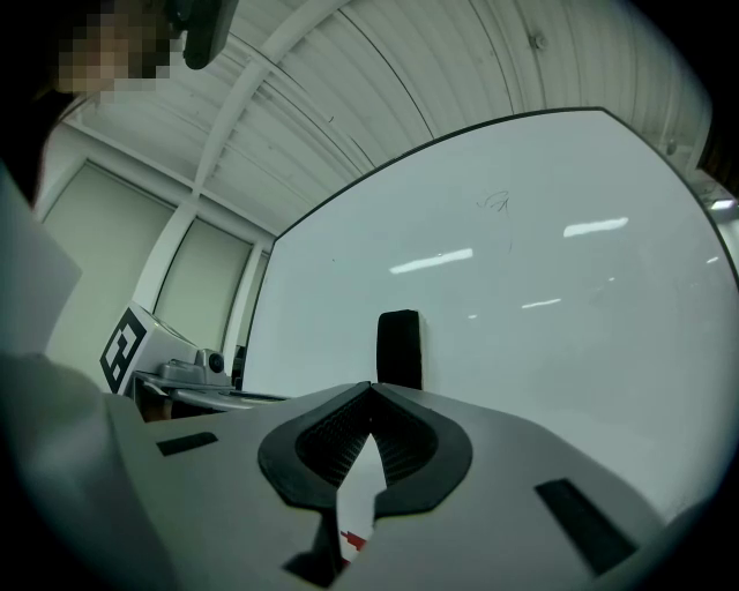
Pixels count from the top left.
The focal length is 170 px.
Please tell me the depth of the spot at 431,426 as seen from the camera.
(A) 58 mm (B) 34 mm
(A)
